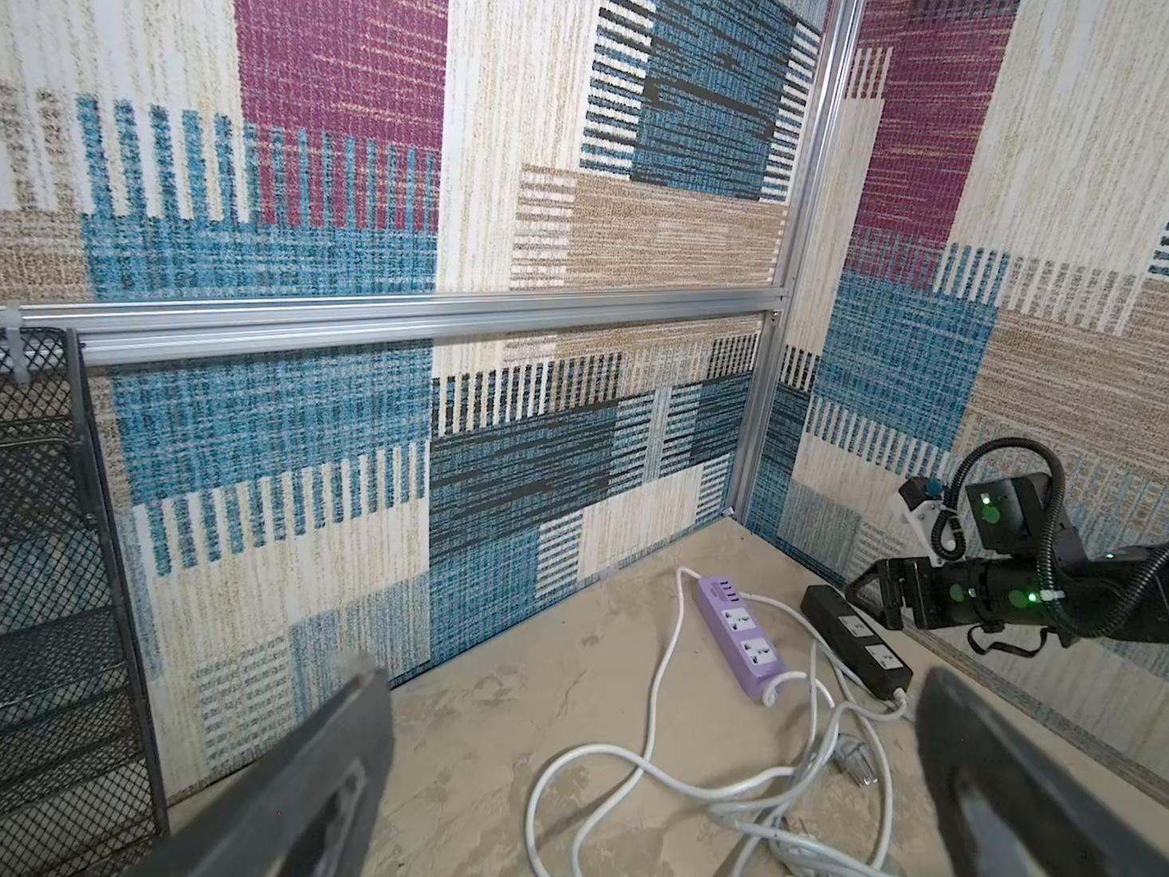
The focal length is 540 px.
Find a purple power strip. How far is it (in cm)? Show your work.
Position in the image: (754, 662)
Edge pixels: (706, 577), (766, 683)
Apparent size = √((766 - 706)² + (683 - 577)²) = 122 px
Physical size ≈ 15.5 cm
Distance = focal length · physical size / apparent size = 540 · 15.5 / 122 = 68.6 cm
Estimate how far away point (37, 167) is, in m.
0.279
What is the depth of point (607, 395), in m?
0.674
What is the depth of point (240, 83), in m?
0.326
